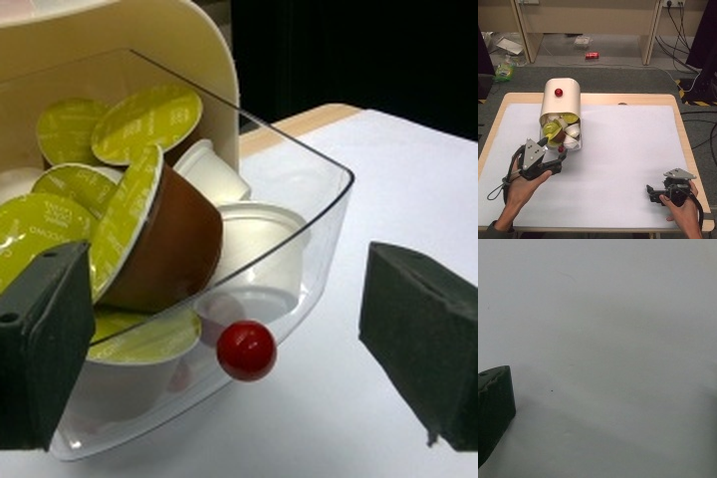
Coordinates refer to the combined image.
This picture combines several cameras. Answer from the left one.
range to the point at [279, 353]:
281 mm
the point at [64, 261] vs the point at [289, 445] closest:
the point at [64, 261]
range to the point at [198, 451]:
230 mm
